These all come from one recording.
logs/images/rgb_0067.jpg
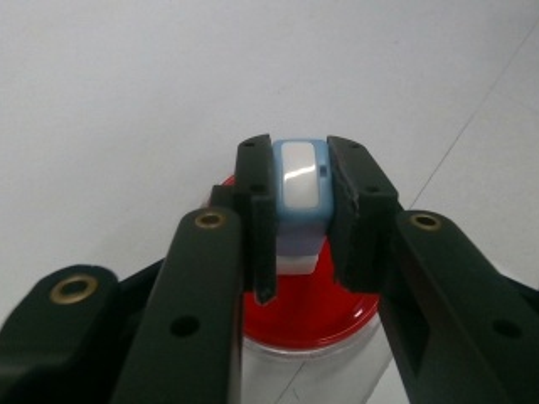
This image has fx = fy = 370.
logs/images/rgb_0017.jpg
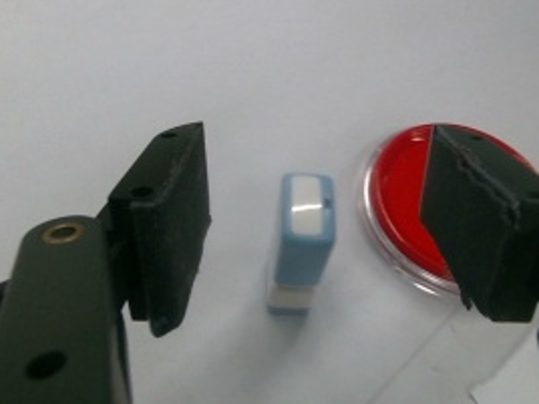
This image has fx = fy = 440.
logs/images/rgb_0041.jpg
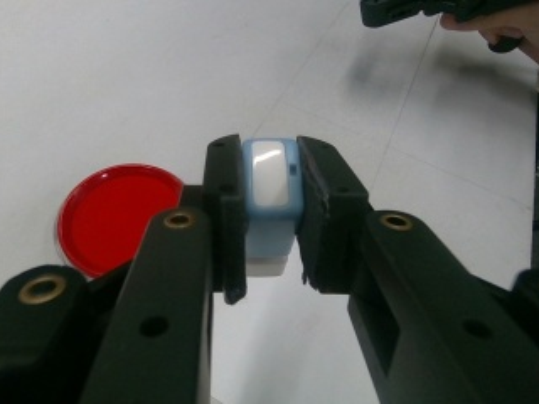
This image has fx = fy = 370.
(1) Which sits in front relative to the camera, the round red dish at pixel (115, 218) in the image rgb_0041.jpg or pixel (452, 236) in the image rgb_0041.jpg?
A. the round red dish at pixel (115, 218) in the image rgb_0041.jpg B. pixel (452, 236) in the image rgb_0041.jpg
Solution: A. the round red dish at pixel (115, 218) in the image rgb_0041.jpg
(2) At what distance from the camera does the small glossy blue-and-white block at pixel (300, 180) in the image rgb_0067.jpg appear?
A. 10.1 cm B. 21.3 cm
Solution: A. 10.1 cm
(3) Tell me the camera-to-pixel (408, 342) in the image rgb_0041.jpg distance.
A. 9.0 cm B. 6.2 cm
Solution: B. 6.2 cm
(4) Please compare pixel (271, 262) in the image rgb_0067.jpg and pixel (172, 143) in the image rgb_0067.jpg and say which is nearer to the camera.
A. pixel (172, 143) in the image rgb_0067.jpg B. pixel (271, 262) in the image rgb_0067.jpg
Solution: B. pixel (271, 262) in the image rgb_0067.jpg
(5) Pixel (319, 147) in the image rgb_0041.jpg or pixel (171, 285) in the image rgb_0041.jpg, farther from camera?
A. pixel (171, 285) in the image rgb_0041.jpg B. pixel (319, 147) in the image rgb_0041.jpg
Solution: B. pixel (319, 147) in the image rgb_0041.jpg
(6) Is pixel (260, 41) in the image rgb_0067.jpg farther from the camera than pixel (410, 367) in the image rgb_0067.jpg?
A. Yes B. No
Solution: A. Yes
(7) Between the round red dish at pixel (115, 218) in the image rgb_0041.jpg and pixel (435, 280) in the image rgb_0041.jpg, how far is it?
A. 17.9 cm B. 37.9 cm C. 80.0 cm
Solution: A. 17.9 cm
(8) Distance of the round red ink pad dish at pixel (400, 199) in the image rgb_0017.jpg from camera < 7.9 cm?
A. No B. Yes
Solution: A. No
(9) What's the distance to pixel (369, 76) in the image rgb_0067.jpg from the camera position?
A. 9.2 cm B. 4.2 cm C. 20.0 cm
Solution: C. 20.0 cm
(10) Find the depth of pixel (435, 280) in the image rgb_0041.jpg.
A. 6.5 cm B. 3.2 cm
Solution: A. 6.5 cm
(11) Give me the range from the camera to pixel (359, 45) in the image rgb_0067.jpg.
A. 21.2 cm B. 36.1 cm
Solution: A. 21.2 cm
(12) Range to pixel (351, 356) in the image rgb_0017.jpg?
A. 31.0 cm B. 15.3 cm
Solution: B. 15.3 cm
